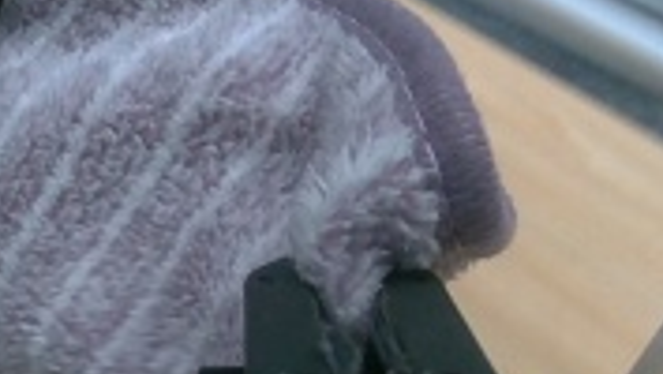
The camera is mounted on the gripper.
Compare pixel [80, 61] with pixel [511, 338]: which one is closer to the camera?
A: pixel [80, 61]
B: pixel [511, 338]
A
Compare pixel [46, 215] with pixel [398, 278]: which one is closer to the camera?
A: pixel [46, 215]
B: pixel [398, 278]
B
Compare pixel [500, 61] with pixel [50, 16]: which one is closer to the camera?
A: pixel [50, 16]
B: pixel [500, 61]
A
Could you estimate how far pixel [511, 65] is from the camera?
A: 75.8 centimeters
B: 49.6 centimeters
B
Estimate the distance that separates pixel [511, 338] and pixel [500, 61].
A: 20.5 centimeters
B: 14.6 centimeters
C: 10.4 centimeters
D: 28.8 centimeters
A
